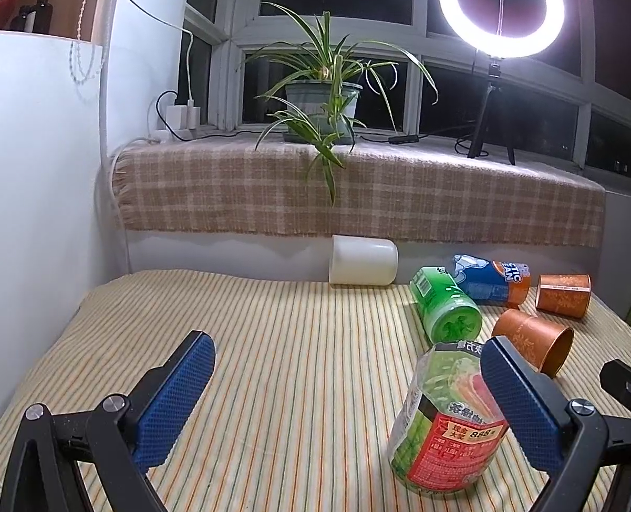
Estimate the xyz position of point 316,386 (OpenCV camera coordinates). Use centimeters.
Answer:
(-0.1, 12.7, 29.8)

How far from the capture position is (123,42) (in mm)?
416

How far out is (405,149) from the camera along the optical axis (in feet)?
1.728

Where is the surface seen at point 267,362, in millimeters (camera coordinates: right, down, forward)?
(-52, 113, 331)

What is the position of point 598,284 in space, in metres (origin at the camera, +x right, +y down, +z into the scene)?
(0.650, 0.073, 0.536)

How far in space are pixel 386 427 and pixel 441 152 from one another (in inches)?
19.02

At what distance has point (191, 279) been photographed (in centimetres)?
48.0

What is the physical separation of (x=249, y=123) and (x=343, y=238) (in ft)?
3.009

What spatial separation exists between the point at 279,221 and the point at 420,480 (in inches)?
15.64

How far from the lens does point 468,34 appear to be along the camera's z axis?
466 mm

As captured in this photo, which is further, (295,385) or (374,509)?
(295,385)

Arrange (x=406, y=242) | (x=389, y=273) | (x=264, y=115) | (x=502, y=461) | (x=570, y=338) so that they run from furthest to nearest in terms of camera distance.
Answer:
(x=264, y=115) → (x=406, y=242) → (x=389, y=273) → (x=570, y=338) → (x=502, y=461)

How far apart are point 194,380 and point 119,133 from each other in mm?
567

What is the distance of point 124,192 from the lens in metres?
0.476

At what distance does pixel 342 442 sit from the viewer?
0.237m

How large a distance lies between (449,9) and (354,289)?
571mm

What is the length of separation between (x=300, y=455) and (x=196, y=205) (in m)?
0.393

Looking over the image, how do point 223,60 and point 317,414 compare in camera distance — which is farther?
point 223,60

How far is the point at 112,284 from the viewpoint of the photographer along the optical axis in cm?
45.1

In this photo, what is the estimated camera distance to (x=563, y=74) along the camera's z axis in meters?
0.972

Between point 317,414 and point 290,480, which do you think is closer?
point 290,480

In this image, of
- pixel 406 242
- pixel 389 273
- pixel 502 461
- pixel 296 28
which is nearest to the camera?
pixel 502 461

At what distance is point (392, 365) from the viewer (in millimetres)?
327
